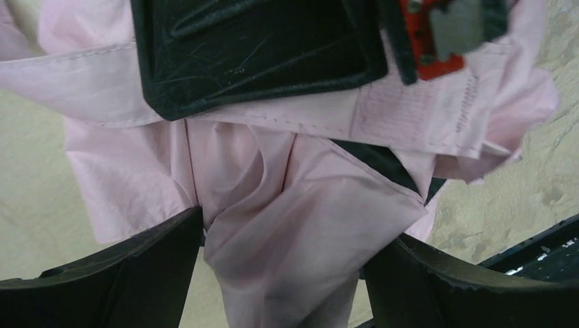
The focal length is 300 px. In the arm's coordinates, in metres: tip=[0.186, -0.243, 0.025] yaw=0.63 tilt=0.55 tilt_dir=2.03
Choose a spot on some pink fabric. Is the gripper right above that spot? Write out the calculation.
Pink fabric: at (304, 211)
Spot straight below the gripper: (278, 213)
Error right in the image ≈ 0.006 m
Error up in the image ≈ 0.023 m
Image right, in the arm's axes = (cos(yaw), sin(yaw)) = (cos(0.63), sin(0.63)) = (0.808, 0.589)
Image up, in the arm's axes = (-sin(yaw), cos(yaw)) = (-0.589, 0.808)
Move = error right * image right + error up * image up = 0.006 * (0.808, 0.589) + 0.023 * (-0.589, 0.808) = (-0.009, 0.022) m
Goal = tip + move = (0.186, -0.243) + (-0.009, 0.022) = (0.177, -0.221) m
Distance to move = sqrt((-0.009)^2 + 0.022^2) = 0.024 m
Lined up (within 0.02 m)? 0.024 >= 0.02, so no
